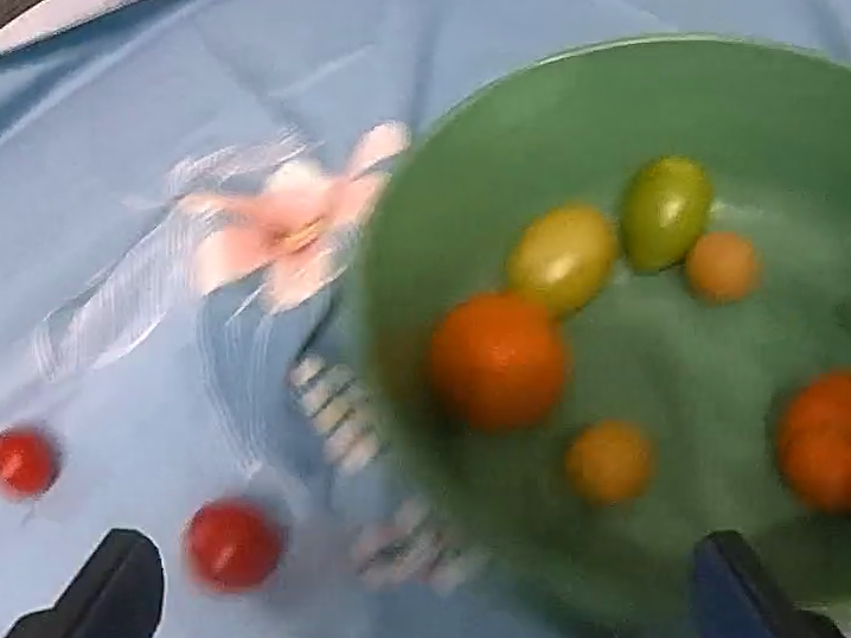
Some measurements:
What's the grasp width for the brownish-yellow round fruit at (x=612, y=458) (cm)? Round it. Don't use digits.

Three centimetres.

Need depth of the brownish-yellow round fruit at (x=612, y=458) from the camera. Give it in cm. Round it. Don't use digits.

Twenty-one centimetres.

